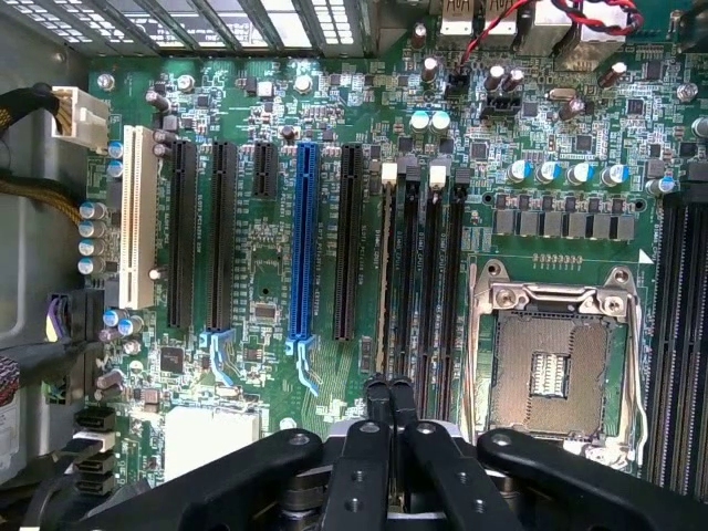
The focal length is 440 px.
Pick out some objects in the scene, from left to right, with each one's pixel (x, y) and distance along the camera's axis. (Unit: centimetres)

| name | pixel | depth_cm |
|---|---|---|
| black cable | [28, 183] | 18.6 |
| black cable | [35, 363] | 15.5 |
| black cable | [61, 309] | 19.1 |
| black cable | [76, 450] | 20.6 |
| white power connector | [90, 115] | 19.8 |
| green motherboard | [492, 247] | 19.9 |

